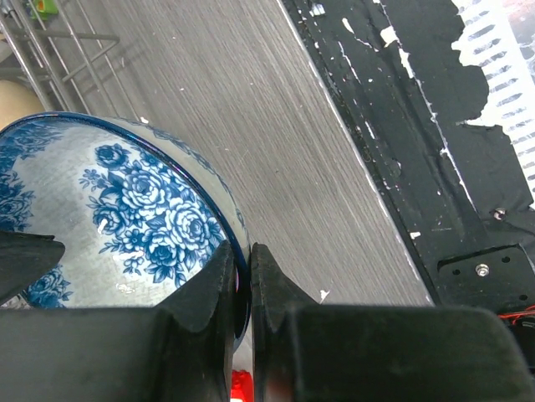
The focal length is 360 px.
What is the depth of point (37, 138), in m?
0.14
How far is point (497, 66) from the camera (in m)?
0.27
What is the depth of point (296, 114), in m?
0.34
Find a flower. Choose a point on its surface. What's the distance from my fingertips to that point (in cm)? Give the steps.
Where the fingertips would meet: at (241, 246), depth ≈ 14.9 cm
Flower: at (113, 155), depth ≈ 16.1 cm
Ahead = object depth - fingertip depth = 16.1 - 14.9 = 1.2 cm
Right of the fingertips ≈ -5.7 cm
Down from the fingertips ≈ -3.9 cm
Distance = √(ahead² + right² + down²) = √(1.2² + (-5.7)² + (-3.9)²) = 7.0 cm
